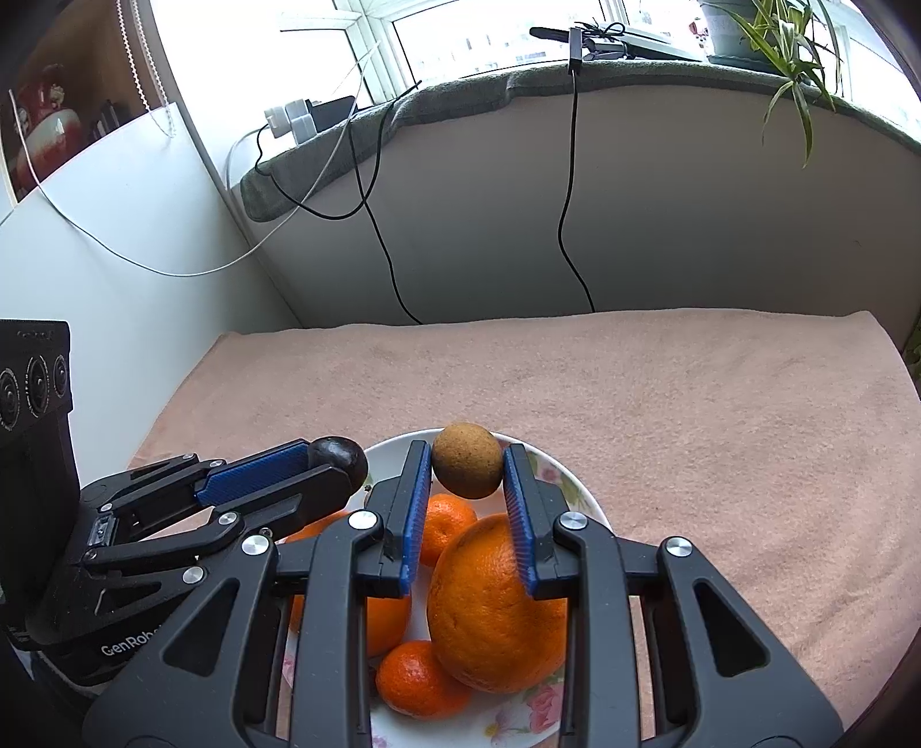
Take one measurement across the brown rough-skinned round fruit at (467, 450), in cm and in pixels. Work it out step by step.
Actual size ≈ 2.6 cm
Edge pixels: (467, 423), (467, 499)
Size in the image = 499 - 423 = 76 px
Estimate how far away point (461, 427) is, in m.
0.120
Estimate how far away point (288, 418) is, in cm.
28.7
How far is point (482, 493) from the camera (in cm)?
11.1
